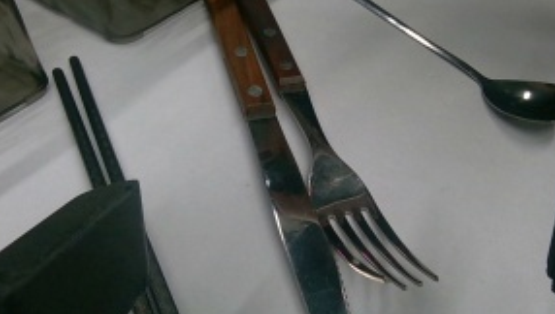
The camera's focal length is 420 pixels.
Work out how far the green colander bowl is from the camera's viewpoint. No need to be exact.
I don't see the green colander bowl anywhere in the frame.

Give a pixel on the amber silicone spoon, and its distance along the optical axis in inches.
I can't find the amber silicone spoon in this picture.

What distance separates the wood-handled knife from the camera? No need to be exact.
Around 6 inches

